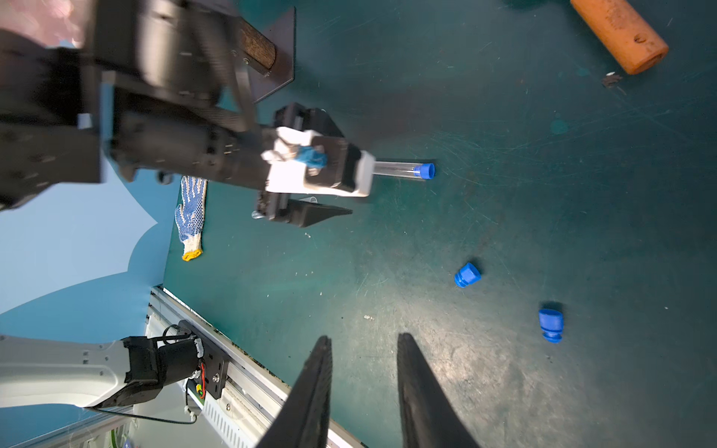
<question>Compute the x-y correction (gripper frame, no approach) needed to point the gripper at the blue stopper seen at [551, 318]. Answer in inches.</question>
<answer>right by 5.9 in / down by 2.8 in</answer>
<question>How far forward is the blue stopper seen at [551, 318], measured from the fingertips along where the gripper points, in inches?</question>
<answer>approximately 3.1 in</answer>
